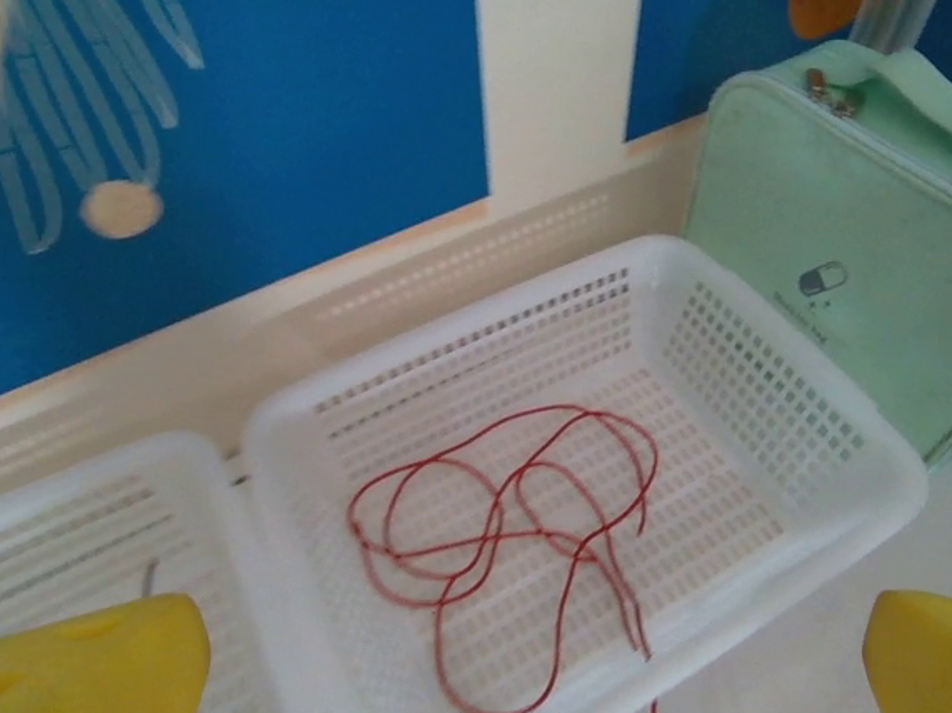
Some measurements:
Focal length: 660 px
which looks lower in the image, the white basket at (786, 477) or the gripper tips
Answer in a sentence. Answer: The gripper tips are lower in the image.
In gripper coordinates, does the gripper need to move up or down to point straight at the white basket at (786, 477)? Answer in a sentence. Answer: To aim directly at the white basket at (786, 477), the end effector must shift, in its own frame, down.
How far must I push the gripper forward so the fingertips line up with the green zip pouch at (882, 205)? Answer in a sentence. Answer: The green zip pouch at (882, 205) lies ahead of the gripper tips, along the gripper axis, by 0.307 meters.
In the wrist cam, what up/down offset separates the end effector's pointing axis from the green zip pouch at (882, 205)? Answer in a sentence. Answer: Aligning the fingers with the green zip pouch at (882, 205), as seen in the wrist camera, takes a vertical move of 0.004 meters up.
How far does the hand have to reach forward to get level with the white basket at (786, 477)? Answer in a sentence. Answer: The forward offset of the white basket at (786, 477) from the gripper's fingertips along the gripper's pointing direction is 0.319 meters.
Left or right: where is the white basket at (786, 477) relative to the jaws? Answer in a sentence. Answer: Horizontally, the white basket at (786, 477) is offset from the gripper to the right.
